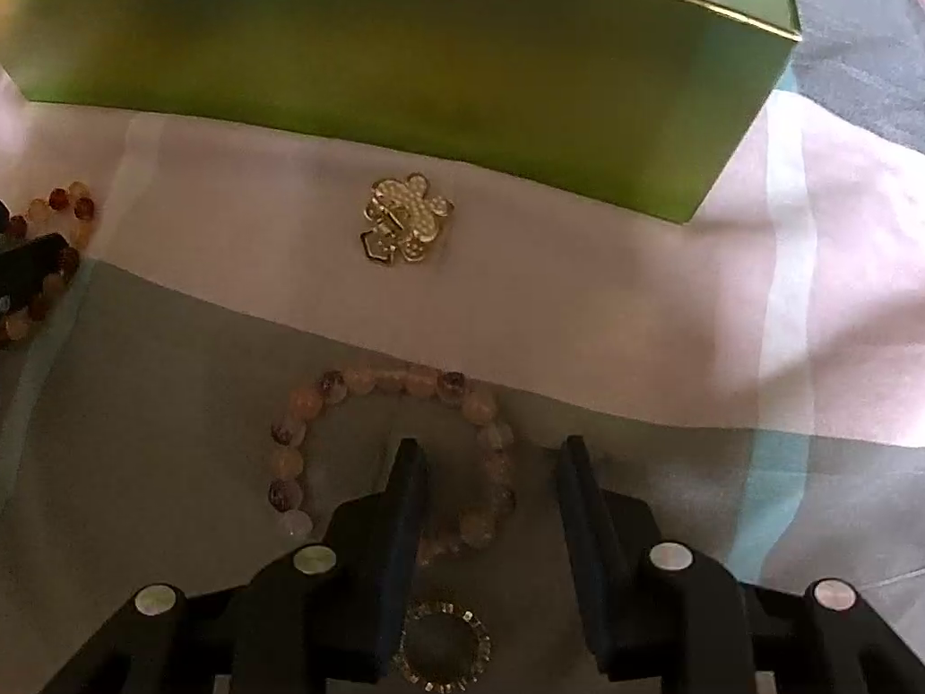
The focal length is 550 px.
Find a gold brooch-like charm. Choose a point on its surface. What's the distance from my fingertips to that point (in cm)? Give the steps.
Where the fingertips would meet: at (500, 466), depth ~ 12.9 cm
Gold brooch-like charm: at (406, 221), depth ~ 13.8 cm
Ahead = object depth - fingertip depth = 13.8 - 12.9 = 0.9 cm
Right of the fingertips ~ -2.4 cm
Down from the fingertips ~ -6.0 cm
Total distance = sqrt(ahead**2 + right**2 + down**2) = sqrt(0.9**2 + (-2.4)**2 + (-6.0)**2) = 6.5 cm
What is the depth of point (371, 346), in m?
0.133
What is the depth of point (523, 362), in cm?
13.3
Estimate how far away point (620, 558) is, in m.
0.078
